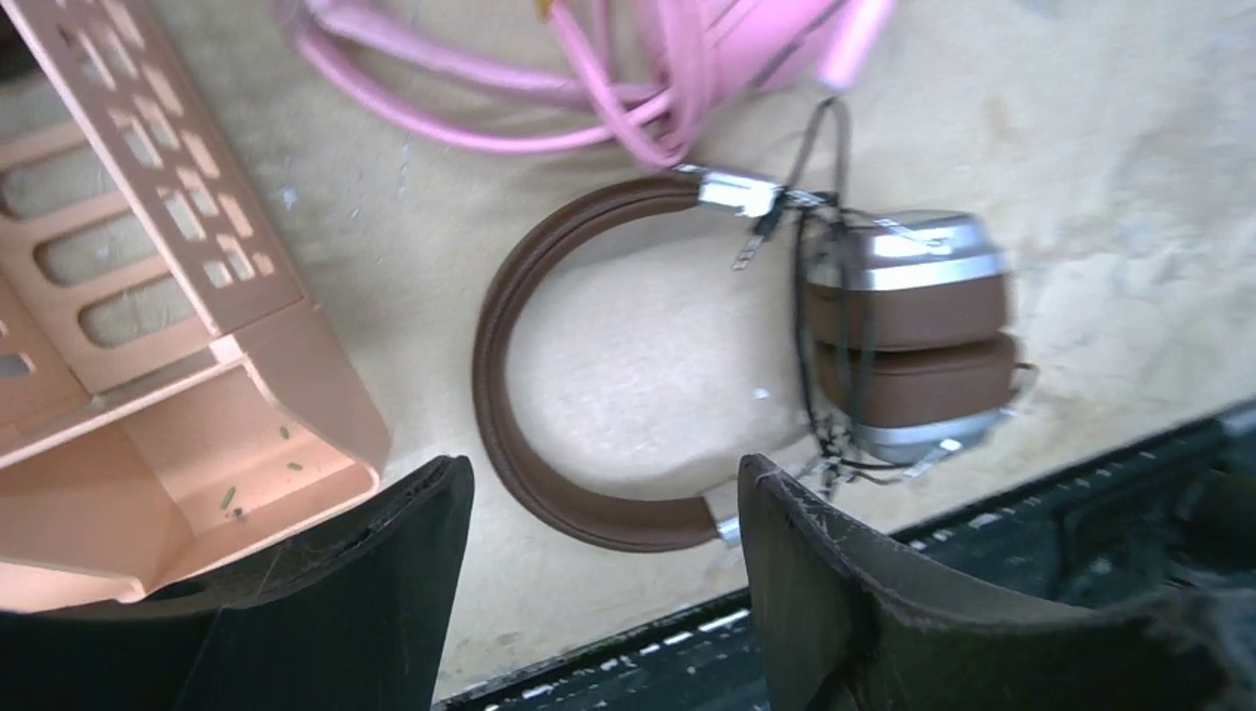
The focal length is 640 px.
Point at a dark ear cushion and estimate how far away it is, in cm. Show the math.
Pixel: (930, 317)
Edges: (905, 289), (908, 350)
Size in the image = √((908 - 905)² + (350 - 289)²) = 61 px
True size ≈ 2.2 cm
Depth = focal length · true size / size in the image = 640 · 2.2 / 61 = 23.1 cm
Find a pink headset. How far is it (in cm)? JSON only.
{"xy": [726, 45], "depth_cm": 18.4}
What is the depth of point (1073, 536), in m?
0.357
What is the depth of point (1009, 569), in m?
0.354
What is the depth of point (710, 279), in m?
0.281
